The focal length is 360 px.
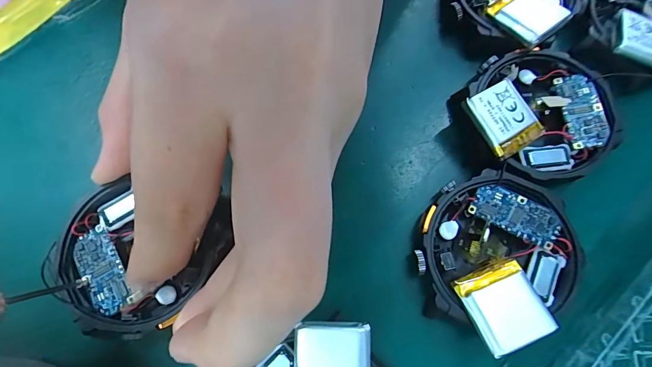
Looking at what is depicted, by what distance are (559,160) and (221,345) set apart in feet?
0.395

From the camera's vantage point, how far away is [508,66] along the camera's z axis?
0.428 feet

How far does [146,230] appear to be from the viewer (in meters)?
0.089

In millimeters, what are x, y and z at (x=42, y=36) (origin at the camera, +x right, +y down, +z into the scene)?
(-112, -58, 144)

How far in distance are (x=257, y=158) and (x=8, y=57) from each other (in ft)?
0.454

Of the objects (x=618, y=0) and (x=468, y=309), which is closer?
(x=468, y=309)

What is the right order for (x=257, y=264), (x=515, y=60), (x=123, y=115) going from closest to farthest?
(x=257, y=264)
(x=123, y=115)
(x=515, y=60)

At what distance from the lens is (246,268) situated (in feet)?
0.223

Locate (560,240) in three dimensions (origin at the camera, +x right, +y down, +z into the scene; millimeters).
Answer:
(73, 18, 114)

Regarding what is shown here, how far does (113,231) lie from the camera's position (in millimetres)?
118

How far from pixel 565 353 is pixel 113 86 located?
0.508 feet

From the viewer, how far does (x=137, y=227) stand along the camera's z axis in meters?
0.090

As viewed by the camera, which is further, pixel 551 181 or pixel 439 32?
pixel 439 32

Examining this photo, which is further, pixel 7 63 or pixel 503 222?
pixel 7 63

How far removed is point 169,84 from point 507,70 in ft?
0.372

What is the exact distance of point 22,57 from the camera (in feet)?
0.469

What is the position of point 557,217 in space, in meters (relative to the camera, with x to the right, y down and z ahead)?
(0.073, 0.011, 0.116)

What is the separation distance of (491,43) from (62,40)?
0.167 metres

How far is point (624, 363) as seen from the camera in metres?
0.111

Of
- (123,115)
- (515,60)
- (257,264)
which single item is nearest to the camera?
(257,264)

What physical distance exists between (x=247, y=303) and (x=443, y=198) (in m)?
0.078

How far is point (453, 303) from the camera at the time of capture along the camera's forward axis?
4.31 inches

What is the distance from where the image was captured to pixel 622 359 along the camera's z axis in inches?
4.38
